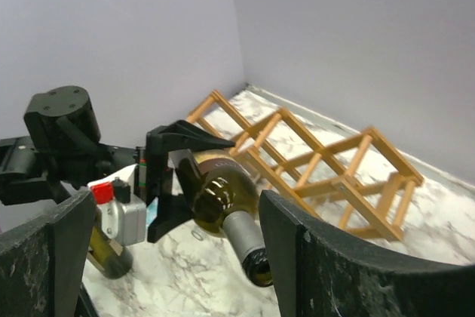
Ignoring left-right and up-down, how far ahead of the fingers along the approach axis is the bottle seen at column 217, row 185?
10.2 cm
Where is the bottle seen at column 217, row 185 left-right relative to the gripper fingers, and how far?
3.3 cm to the right
